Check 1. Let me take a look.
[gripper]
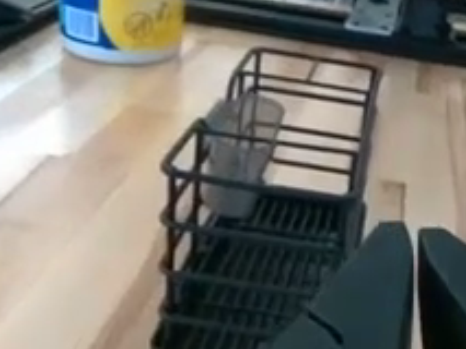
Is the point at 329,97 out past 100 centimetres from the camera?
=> nope
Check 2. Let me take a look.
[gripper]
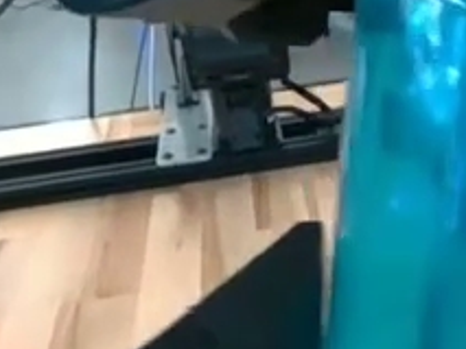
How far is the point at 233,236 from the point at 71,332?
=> 15.7 centimetres
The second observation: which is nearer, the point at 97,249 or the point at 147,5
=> the point at 147,5
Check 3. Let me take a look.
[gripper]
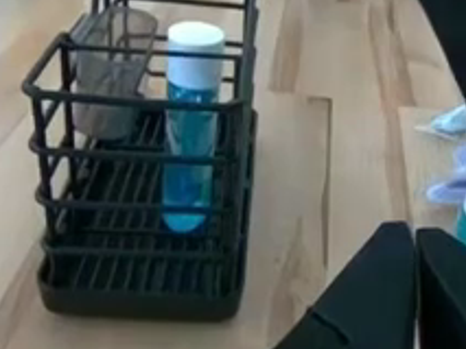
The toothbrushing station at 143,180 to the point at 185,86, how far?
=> 8.9 centimetres
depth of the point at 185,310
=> 32.0 centimetres
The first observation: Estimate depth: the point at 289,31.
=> 79.1 centimetres
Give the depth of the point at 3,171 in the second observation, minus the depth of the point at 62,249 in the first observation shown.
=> 38.4 centimetres
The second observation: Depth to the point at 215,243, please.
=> 64.4 centimetres
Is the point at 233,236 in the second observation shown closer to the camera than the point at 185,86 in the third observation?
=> nope
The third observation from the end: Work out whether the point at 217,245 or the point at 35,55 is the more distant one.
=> the point at 35,55
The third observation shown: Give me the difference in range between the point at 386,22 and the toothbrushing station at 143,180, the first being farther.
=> 23.0 centimetres
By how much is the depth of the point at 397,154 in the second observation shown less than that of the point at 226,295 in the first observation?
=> 28.3 centimetres
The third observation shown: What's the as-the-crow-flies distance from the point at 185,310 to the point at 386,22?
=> 39.0 centimetres
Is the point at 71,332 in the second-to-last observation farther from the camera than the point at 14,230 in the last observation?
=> yep
